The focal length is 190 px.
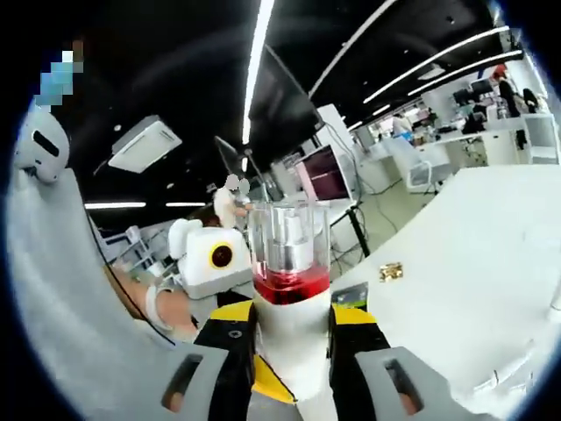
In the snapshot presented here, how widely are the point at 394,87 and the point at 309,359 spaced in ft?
20.011

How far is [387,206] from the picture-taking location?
8.866 ft

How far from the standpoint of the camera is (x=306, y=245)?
84mm

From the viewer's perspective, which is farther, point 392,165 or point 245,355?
point 392,165

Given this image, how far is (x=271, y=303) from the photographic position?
3.34 inches

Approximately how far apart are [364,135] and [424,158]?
317.5 centimetres

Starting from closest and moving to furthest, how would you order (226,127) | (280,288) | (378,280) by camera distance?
(280,288)
(378,280)
(226,127)

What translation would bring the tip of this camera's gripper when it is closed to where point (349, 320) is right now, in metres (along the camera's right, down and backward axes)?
(0.018, -0.003, 0.045)

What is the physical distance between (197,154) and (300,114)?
365.1 cm

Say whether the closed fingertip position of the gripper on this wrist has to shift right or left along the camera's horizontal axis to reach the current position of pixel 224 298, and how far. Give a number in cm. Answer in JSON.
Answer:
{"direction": "left", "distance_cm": 8.0}

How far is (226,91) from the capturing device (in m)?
2.096

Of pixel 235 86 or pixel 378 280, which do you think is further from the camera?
pixel 235 86

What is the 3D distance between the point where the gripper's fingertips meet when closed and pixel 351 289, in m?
0.362

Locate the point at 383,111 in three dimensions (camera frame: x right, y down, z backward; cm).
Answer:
(266.7, -315.5, -426.3)

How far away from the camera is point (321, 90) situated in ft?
11.392

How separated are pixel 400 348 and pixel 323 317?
0.047 metres

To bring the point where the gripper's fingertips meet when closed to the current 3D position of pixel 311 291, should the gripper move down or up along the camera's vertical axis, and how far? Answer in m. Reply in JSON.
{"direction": "up", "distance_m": 0.021}

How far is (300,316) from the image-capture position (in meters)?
0.084

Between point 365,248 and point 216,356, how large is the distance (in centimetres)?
93.7

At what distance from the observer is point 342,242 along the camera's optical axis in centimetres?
207.0

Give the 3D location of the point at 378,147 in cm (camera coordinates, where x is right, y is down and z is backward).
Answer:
(153.1, -128.3, -286.8)

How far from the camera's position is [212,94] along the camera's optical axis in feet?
6.569

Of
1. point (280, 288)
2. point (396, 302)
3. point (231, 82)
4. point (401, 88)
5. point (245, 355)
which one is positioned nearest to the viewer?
point (245, 355)

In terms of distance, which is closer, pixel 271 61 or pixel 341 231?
pixel 271 61

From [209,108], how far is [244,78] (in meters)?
0.726

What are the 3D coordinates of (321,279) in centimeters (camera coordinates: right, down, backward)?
(1.4, 2.9, -8.7)

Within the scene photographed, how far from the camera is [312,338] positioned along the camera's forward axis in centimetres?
8.6
